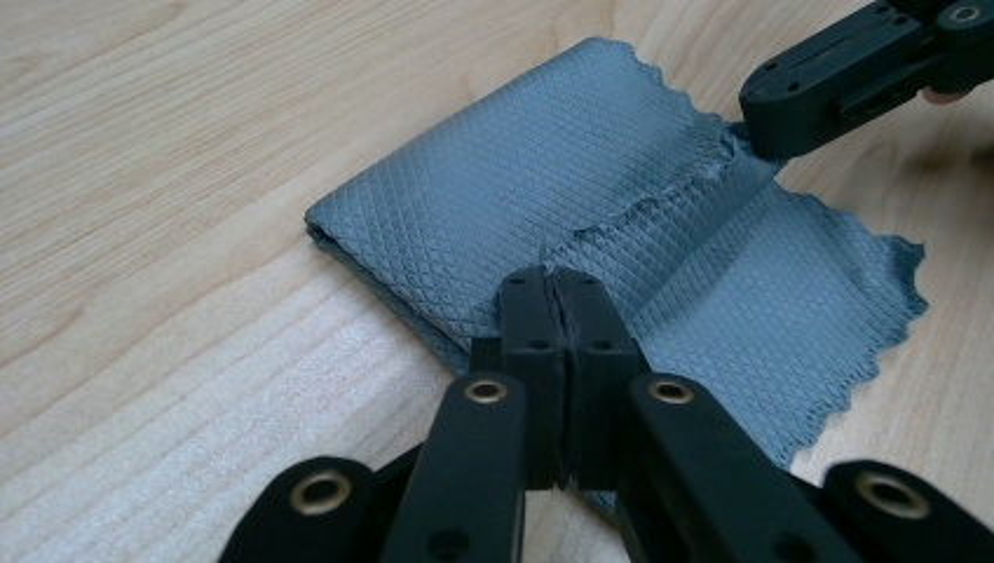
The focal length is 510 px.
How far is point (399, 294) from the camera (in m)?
0.104
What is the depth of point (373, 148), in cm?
15.8
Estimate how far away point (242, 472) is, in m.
0.105
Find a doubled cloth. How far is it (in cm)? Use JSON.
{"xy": [582, 174], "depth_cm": 13.5}
